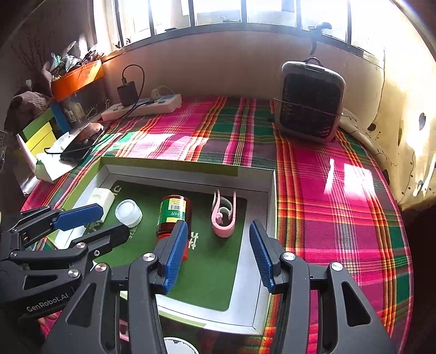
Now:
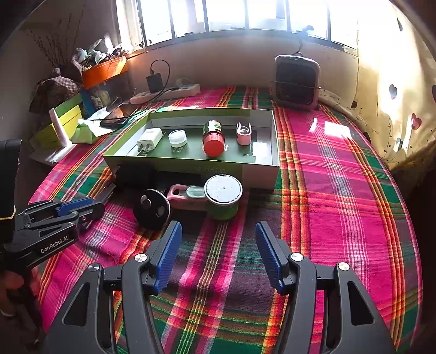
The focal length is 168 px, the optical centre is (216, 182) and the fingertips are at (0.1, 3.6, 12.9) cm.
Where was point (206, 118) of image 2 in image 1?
[170, 173]
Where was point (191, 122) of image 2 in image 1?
[151, 175]
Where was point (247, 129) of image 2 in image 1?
[229, 207]
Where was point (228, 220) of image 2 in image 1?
out of view
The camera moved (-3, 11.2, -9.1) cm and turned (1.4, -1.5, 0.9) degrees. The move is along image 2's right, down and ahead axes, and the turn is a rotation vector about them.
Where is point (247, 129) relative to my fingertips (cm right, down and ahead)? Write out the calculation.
In image 1: (229, 207)
Lens distortion: small
Without the rotation = (229, 207) rotated by (-1.4, 1.5, -0.9) degrees = (234, 211)
Parallax in y = 211 - 129 = 82 px
Pixels from centre = 211 - 182 = 29 px
Depth = (focal length * move down - pixels from centre * move ahead) / parallax = (168 * 11.2 - 29 * (-9.1)) / 82 = (1881.6 - (-263.9)) / 82 = 2145.5 / 82 = 26.2 cm
Right of the camera ~ 5.0 cm
Down from the camera ~ -8.7 cm
From the fingertips = (right, down, depth) - fingertips = (5.0, -8.7, 26.2) - (0.1, 3.6, 12.9) = (4.9, -12.3, 13.3) cm
Between the fingers? no
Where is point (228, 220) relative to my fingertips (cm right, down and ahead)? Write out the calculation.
In image 1: out of view, so can't triangulate
Estimated depth ~ 16.2 cm
Right of the camera = (x - centre x) * depth / focal length = (228 - 216) * 16.2 / 168 = 1.2 cm
Down from the camera = (y - centre y) * depth / focal length = (220 - 182) * 16.2 / 168 = 3.7 cm
From the fingertips = (right, down, depth) - fingertips = (1.2, 3.7, 16.2) - (0.1, 3.6, 12.9) = (1.1, 0.1, 3.3) cm
Between the fingers? no
